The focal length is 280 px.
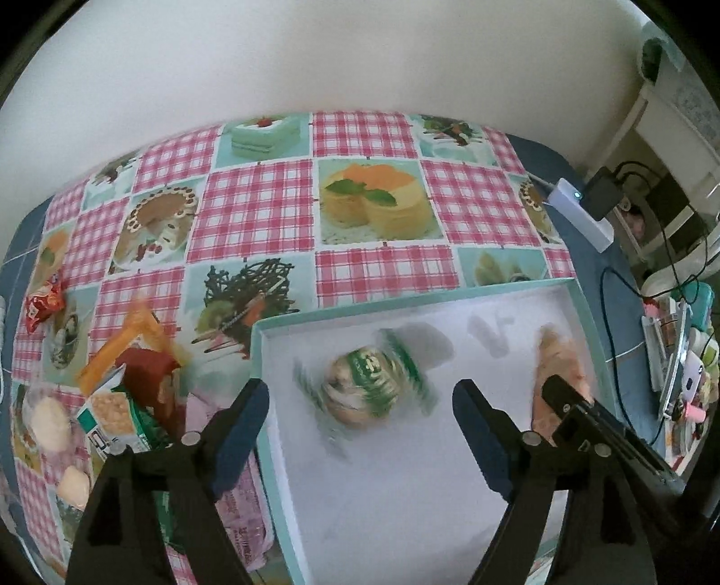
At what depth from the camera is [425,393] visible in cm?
19.0

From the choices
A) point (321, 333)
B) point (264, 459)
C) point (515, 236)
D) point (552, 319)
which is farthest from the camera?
point (515, 236)

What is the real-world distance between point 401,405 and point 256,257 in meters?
0.168

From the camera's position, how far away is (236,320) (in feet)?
0.667

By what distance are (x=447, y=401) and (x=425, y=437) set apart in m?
0.031

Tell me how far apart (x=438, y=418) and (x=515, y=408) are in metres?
0.069

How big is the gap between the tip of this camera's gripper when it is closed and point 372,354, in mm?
50

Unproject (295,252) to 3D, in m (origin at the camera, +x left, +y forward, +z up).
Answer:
(0.054, 0.229, 0.048)

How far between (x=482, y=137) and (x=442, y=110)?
0.073 meters

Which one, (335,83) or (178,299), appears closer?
(178,299)

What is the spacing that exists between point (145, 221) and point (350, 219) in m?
0.237

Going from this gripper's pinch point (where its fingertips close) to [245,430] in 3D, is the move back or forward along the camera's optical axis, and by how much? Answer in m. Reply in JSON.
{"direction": "back", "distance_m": 0.048}

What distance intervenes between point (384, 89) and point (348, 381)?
1.213ft

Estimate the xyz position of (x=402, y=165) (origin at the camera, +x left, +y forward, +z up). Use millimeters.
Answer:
(-50, 278, 161)

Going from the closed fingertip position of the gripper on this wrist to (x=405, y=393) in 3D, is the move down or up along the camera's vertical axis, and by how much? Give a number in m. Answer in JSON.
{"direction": "down", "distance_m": 0.025}

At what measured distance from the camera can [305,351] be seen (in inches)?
7.64

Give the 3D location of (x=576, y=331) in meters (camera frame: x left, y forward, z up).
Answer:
(-0.216, 0.212, -0.022)

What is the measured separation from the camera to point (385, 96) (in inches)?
11.77

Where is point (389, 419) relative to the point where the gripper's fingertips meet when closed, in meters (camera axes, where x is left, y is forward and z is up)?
(-0.022, 0.051, -0.042)

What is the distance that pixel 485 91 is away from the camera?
0.287 meters

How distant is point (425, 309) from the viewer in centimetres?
20.6

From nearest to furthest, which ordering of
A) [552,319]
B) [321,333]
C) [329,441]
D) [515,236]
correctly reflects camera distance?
[329,441] < [321,333] < [552,319] < [515,236]

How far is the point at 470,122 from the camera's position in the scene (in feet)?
1.107

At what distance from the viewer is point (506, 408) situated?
0.616ft

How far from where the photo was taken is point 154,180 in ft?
0.817

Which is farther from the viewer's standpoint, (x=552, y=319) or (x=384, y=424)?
(x=552, y=319)

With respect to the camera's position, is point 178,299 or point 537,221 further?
point 537,221
